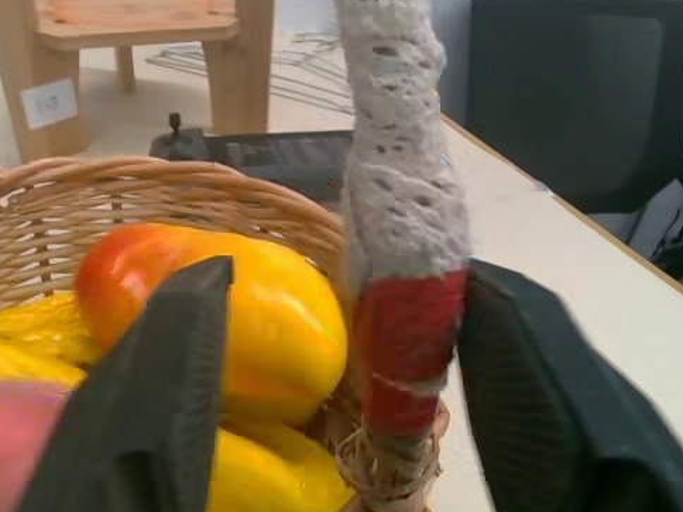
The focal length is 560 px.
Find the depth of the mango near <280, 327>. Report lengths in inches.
7 inches
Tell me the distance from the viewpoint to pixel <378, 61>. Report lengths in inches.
3 inches
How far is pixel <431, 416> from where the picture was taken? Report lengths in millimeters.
97 millimeters
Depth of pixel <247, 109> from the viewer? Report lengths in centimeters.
49 centimeters
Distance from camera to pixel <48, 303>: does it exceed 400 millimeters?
No
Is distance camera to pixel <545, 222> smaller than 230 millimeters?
No
